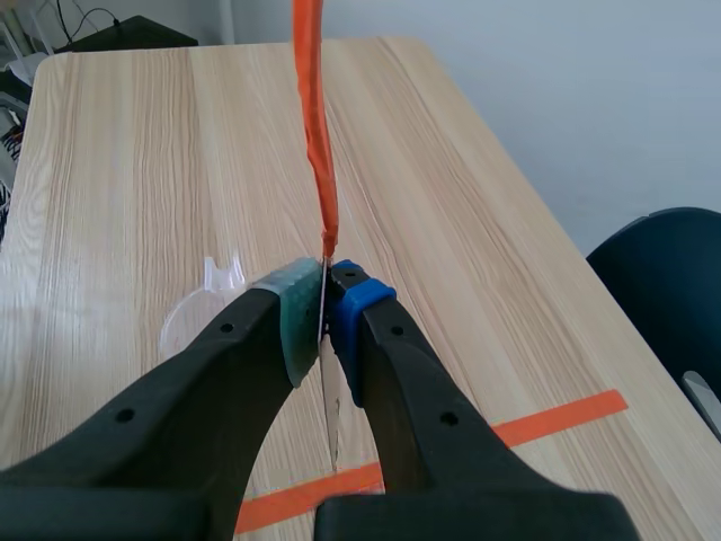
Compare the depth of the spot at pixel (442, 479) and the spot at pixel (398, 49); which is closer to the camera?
The spot at pixel (442, 479).
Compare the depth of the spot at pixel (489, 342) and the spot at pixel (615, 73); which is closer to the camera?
The spot at pixel (489, 342).
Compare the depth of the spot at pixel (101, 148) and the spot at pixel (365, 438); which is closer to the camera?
The spot at pixel (365, 438).
